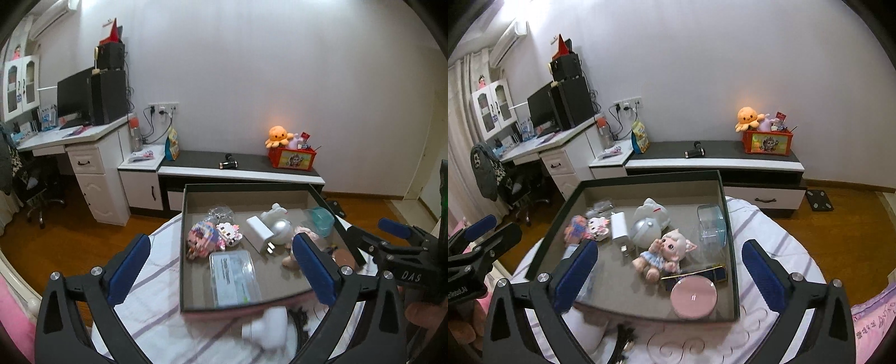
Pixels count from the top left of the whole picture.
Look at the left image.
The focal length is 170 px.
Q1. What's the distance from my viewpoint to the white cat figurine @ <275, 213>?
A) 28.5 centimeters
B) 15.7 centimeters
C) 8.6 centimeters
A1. A) 28.5 centimeters

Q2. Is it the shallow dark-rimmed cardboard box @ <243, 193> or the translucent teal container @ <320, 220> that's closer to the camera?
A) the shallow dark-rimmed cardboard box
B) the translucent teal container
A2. B) the translucent teal container

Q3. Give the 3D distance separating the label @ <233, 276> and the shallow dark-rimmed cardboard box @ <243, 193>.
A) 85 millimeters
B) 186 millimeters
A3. B) 186 millimeters

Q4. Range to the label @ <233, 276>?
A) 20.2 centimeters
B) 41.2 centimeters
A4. A) 20.2 centimeters

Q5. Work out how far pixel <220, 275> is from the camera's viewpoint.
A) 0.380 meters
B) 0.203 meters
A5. B) 0.203 meters

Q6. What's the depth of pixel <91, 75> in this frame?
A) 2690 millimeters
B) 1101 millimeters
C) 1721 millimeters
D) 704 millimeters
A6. D) 704 millimeters

